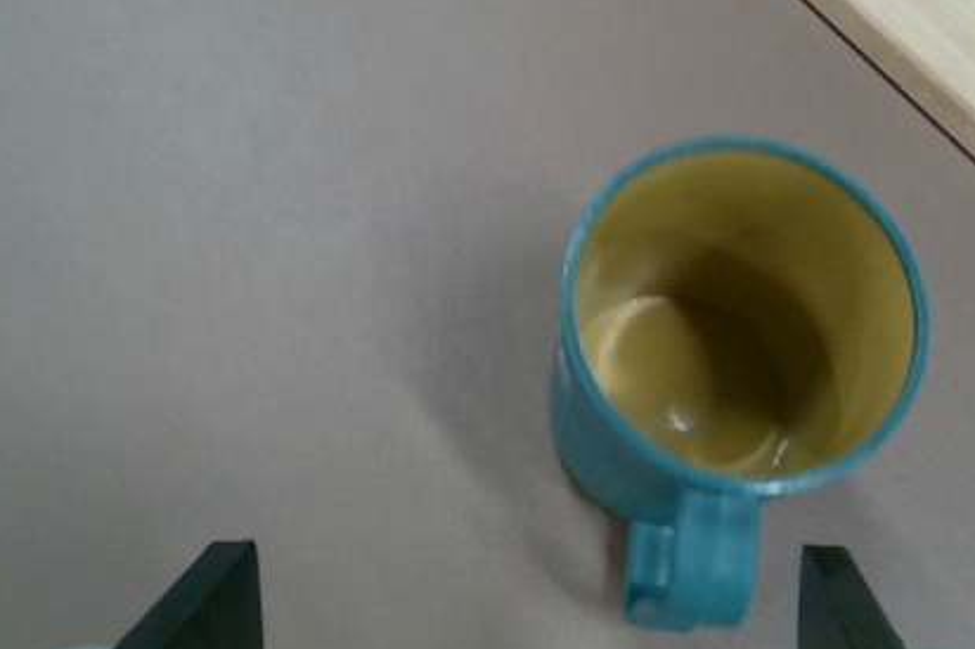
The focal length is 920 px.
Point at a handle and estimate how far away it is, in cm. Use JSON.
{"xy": [692, 567], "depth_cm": 19.0}
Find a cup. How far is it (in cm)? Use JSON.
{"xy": [739, 358], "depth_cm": 29.7}
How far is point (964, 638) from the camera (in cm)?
27.0
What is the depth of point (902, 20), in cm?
34.5
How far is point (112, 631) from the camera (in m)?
0.248
